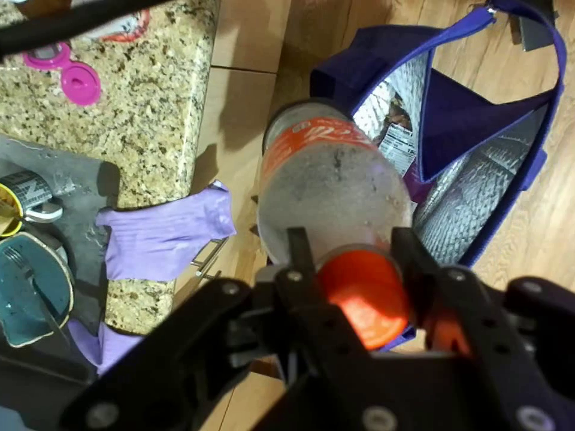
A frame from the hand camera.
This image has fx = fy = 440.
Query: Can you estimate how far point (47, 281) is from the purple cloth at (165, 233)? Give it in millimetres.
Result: approx. 314 mm
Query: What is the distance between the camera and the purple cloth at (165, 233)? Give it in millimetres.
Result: approx. 592 mm
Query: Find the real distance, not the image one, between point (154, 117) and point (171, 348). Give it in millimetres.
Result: approx. 503 mm
